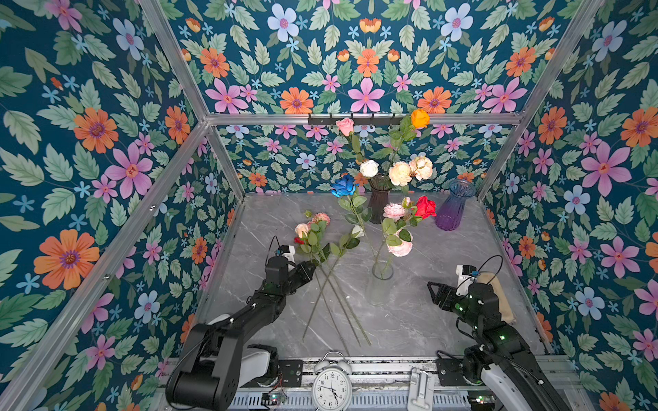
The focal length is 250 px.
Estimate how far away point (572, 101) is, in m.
0.76
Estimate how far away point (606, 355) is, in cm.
66.7
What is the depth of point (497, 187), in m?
1.14
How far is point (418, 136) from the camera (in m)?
1.02
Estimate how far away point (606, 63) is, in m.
0.66
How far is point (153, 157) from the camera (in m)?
0.73
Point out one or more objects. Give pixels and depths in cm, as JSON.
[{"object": "pink rose stem", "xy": [345, 125], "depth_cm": 84.5}, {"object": "dark pink ribbed glass vase", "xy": [379, 185], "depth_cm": 93.0}, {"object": "yellow rose stem", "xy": [419, 118], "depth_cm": 86.1}, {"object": "cream double-bloom flower stem", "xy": [401, 173], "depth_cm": 77.6}, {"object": "clear glass cup", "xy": [382, 274], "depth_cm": 79.2}, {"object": "pink double carnation stem", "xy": [398, 240], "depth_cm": 64.0}]
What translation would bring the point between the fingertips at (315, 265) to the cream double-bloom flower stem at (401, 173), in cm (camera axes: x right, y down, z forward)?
28.3, -31.0, -12.0
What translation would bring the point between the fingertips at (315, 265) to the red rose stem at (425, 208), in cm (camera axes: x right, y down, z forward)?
30.2, -19.5, -30.2
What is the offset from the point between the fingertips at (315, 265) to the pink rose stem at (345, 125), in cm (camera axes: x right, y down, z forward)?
11.0, -48.2, -5.1
